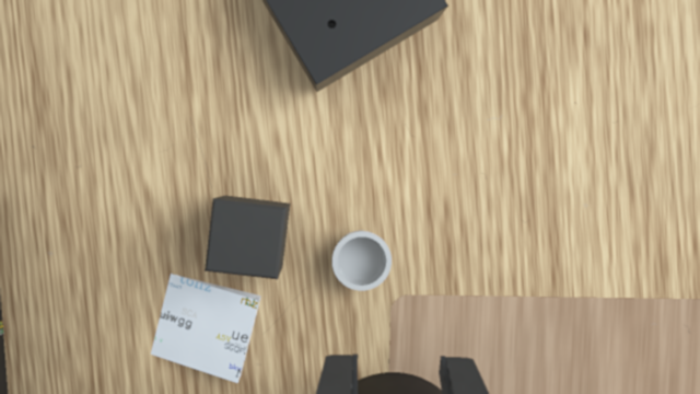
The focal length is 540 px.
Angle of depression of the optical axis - 86 degrees
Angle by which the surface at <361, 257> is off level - 0 degrees
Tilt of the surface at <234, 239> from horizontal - 0 degrees
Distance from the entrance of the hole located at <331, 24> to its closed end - 6 millimeters
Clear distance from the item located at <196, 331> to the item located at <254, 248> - 14 millimeters
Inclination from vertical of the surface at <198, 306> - 78 degrees
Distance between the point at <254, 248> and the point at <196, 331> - 71 millimeters
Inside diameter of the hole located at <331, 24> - 5 millimeters
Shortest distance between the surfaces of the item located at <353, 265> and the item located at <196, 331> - 45 millimeters
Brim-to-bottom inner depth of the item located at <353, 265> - 11 millimeters
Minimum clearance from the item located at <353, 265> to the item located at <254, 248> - 27 millimeters
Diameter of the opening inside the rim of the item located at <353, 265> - 27 millimeters
